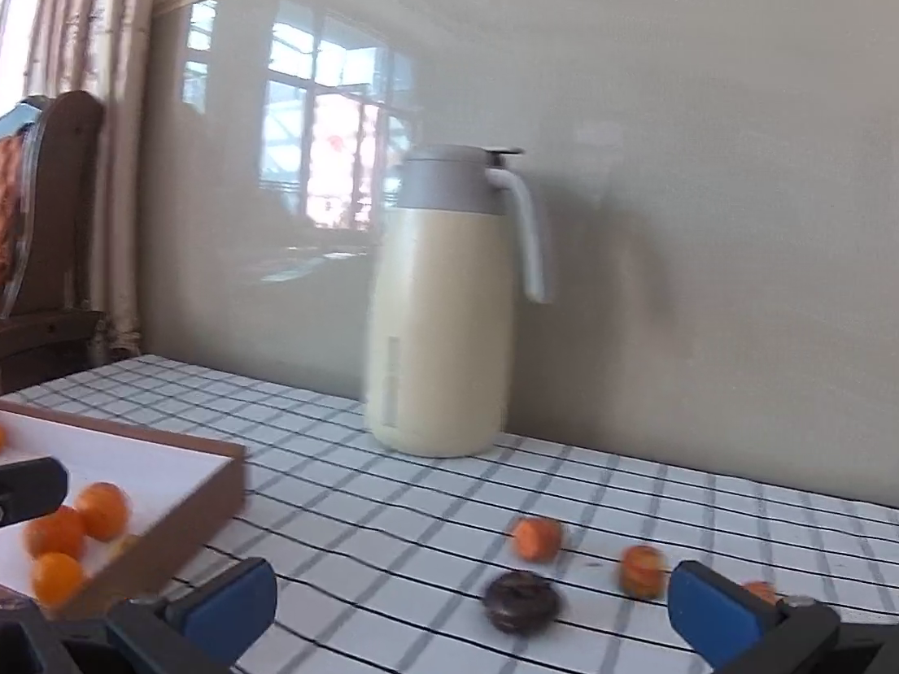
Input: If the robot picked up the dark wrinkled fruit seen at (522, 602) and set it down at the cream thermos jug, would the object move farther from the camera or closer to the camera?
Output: farther
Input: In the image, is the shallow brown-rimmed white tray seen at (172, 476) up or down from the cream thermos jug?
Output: down
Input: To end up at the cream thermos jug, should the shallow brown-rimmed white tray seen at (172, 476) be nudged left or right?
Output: right
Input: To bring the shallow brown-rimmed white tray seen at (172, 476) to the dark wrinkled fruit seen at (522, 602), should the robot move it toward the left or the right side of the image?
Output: right
